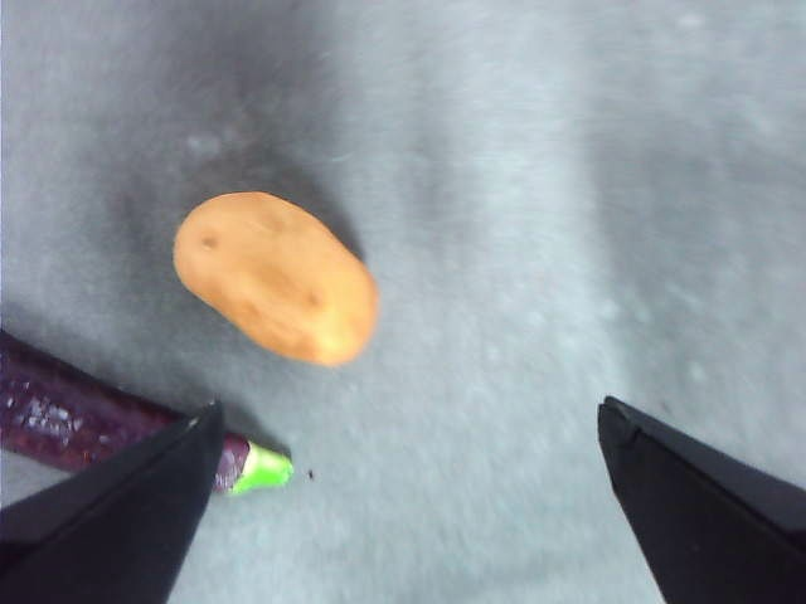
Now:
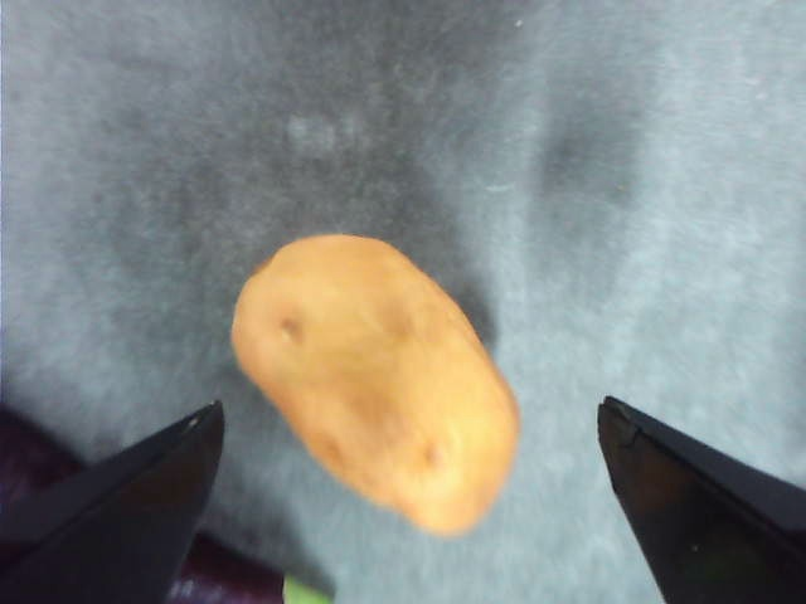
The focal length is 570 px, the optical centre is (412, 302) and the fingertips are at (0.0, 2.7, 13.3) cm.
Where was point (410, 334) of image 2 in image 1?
[283, 228]
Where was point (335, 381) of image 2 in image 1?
[242, 263]
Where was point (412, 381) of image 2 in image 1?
[290, 255]
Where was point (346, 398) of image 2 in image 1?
[251, 271]
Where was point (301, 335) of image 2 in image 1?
[215, 243]
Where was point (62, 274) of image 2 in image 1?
[55, 261]
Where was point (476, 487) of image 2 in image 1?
[349, 317]
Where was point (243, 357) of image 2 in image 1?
[185, 275]
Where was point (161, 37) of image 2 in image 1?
[93, 104]
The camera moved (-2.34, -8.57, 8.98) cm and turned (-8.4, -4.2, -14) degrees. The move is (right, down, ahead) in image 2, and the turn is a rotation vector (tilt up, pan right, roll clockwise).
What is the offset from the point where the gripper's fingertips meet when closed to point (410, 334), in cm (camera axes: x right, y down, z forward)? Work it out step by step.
In image 1: (283, 228)
Lens distortion: small
With the camera's turn undone = (283, 228) rotated by (8.4, 4.2, 14) degrees = (355, 118)
Disparity in y = 118 - 334 = -216 px
Pixels from centre = 118 - 302 = -184 px
Depth = (focal length * move down - pixels from centre * move ahead) / disparity = (570 * (-8.57) - (-184) * 8.98) / (-216) = (-4884.9 - (-1652.32)) / (-216) = -3232.58 / (-216) = 15.0 cm
Right of the camera = (x - centre x) * depth / focal length = (410 - 412) * 15.0 / 570 = -0.1 cm
Down from the camera = (y - centre y) * depth / focal length = (334 - 302) * 15.0 / 570 = 0.8 cm
Offset = (right, down, depth) - fingertips = (-0.1, 0.8, 15.0) - (0.0, 2.7, 13.3) = (-0.1, -1.9, 1.7) cm
Between the fingers? no
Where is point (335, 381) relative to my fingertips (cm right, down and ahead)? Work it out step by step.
In image 1: (242, 263)
Lens distortion: small
With the camera's turn undone = (242, 263) rotated by (8.4, 4.2, 14) degrees = (307, 144)
Disparity in y = 144 - 381 = -237 px
Pixels from centre = 144 - 302 = -158 px
Depth = (focal length * move down - pixels from centre * move ahead) / disparity = (570 * (-8.57) - (-158) * 8.98) / (-237) = (-4884.9 - (-1418.84)) / (-237) = -3466.06 / (-237) = 14.6 cm
Right of the camera = (x - centre x) * depth / focal length = (335 - 412) * 14.6 / 570 = -2.0 cm
Down from the camera = (y - centre y) * depth / focal length = (381 - 302) * 14.6 / 570 = 2.0 cm
Offset = (right, down, depth) - fingertips = (-2.0, 2.0, 14.6) - (0.0, 2.7, 13.3) = (-2.0, -0.7, 1.3) cm
Between the fingers? maybe
